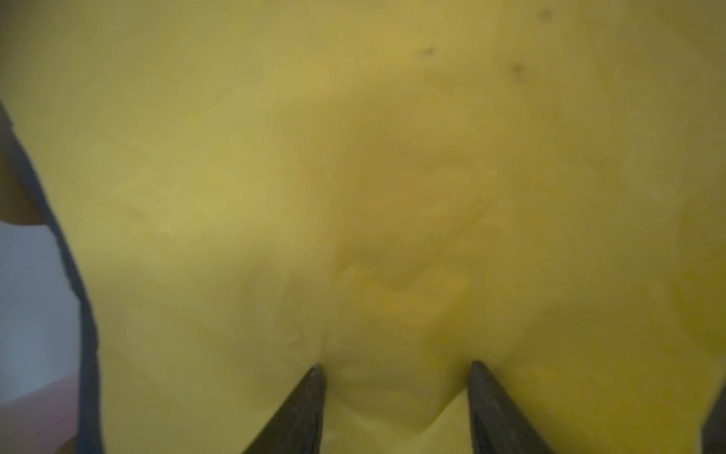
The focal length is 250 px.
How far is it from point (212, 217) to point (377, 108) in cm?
6.9

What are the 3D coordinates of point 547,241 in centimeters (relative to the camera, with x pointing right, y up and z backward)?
(5.0, -0.1, -7.9)

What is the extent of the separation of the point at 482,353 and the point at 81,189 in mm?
155

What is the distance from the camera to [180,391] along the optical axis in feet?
0.329

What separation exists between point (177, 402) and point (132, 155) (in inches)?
3.56

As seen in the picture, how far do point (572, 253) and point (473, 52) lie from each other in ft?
0.214

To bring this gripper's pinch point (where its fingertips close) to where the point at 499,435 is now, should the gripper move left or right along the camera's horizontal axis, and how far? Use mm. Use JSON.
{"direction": "right", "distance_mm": 29}

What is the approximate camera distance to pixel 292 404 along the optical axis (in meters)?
0.073

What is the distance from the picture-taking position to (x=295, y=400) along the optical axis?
75mm

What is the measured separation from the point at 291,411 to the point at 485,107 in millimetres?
102

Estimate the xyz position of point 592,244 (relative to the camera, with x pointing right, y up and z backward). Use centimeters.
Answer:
(6.3, -0.2, -7.7)

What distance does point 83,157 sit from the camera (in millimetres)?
95

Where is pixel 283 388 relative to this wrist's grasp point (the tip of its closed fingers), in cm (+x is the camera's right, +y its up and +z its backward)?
(-3.7, -0.2, 0.0)

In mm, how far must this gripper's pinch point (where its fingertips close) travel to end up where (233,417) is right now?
60

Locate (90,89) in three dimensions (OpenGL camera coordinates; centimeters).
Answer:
(-10.7, 5.1, -9.3)

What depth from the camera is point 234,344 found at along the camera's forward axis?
95mm

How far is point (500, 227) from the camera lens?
8.1cm

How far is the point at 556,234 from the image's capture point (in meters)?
0.079

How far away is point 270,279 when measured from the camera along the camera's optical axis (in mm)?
90

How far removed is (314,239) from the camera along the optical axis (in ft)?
0.281

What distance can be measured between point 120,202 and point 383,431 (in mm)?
124
